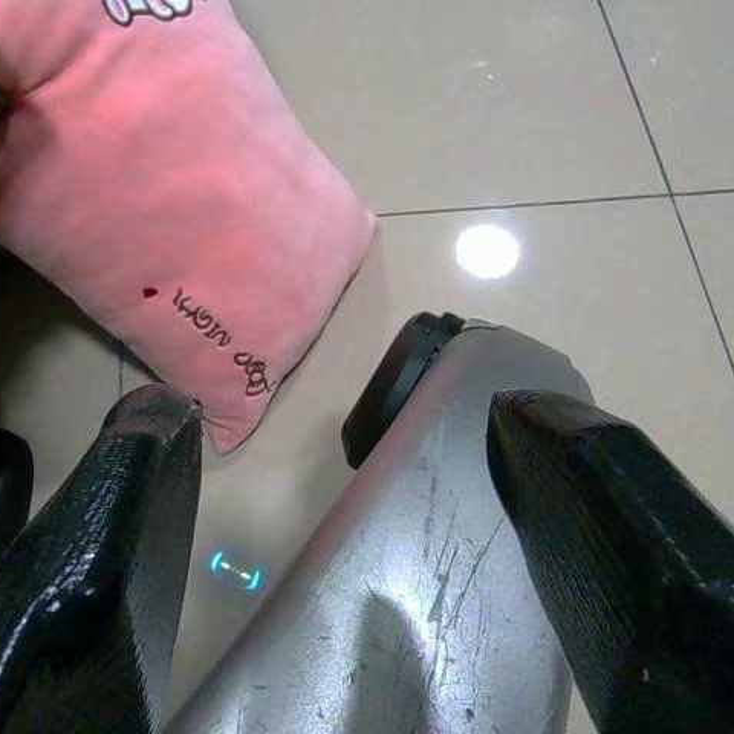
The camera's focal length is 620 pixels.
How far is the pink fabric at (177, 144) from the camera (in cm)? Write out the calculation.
Physical span ≈ 21.7 cm
Opposite edges: (55, 284), (257, 54)
Span in the image = sqrt((257 - 55)^2 + (284 - 54)^2) = 306 px
Distance = focal length * physical span / span in the image = 620 * 21.7 / 306 = 44.0 cm
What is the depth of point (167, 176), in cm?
40.4
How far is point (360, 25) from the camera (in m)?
0.692
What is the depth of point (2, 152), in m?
0.367
